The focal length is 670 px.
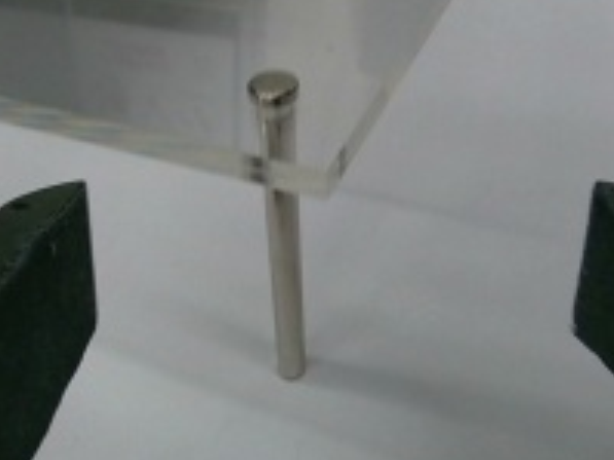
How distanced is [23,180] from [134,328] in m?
0.064

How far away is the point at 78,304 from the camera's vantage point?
0.088m

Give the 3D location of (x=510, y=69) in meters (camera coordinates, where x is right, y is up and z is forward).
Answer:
(0.056, 0.045, 0.185)

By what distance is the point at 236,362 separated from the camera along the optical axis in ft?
0.488

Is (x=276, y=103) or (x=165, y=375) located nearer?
(x=276, y=103)

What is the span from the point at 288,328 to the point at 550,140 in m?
0.084

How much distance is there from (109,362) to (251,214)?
1.93 inches

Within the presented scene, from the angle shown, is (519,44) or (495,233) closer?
(495,233)

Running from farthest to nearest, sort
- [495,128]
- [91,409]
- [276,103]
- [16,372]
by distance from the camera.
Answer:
[495,128] > [91,409] > [276,103] > [16,372]

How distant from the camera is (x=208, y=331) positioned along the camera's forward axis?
154mm

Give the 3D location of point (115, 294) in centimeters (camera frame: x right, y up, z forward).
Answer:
(-4.7, -1.6, 16.3)

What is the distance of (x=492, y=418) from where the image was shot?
0.135m

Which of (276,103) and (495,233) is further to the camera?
(495,233)

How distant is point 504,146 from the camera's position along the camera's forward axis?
6.73 inches

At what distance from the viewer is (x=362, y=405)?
0.140m

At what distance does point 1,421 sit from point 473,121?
0.140 meters

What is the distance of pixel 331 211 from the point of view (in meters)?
0.167

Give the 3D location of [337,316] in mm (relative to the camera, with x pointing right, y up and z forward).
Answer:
(7, -19, 152)

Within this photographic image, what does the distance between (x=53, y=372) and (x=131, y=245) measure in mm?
92

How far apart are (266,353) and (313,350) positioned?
10mm

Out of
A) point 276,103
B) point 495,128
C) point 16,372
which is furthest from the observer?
point 495,128

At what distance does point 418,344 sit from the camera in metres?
0.145

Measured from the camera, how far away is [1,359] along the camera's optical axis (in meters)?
0.068
